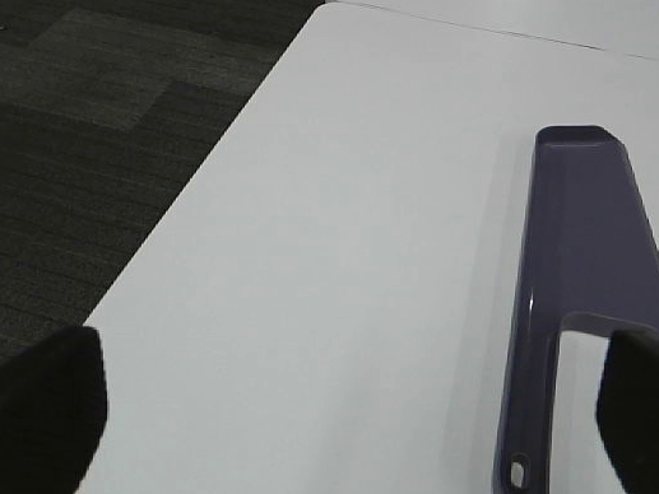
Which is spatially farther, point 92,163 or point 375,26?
point 92,163

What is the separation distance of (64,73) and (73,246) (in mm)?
647

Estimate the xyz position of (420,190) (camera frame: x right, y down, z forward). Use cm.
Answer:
(7.3, -4.6, 50.1)

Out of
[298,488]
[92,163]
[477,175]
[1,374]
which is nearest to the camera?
[1,374]

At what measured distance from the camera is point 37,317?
131.8 centimetres

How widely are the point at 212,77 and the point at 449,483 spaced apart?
5.295 ft

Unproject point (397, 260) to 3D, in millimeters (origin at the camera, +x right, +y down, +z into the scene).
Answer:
(49, 10, 458)

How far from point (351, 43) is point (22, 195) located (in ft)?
3.838

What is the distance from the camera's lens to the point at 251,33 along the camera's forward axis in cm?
193.1

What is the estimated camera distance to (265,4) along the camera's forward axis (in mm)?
2032

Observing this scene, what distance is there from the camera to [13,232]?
4.772ft

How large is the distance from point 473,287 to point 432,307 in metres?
0.035

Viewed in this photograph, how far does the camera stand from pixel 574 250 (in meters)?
0.457

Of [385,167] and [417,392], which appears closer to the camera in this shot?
[417,392]

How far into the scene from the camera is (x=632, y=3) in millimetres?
668

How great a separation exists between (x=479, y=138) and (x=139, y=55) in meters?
1.560

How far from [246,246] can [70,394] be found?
357 millimetres

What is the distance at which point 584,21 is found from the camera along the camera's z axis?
64.7 cm

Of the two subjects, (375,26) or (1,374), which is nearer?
(1,374)

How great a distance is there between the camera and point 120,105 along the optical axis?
5.643 ft

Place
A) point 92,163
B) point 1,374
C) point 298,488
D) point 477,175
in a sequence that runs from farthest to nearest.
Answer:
point 92,163 > point 477,175 > point 298,488 > point 1,374

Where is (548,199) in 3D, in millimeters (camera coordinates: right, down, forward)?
(172, -37, 487)

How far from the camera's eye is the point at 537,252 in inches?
17.95
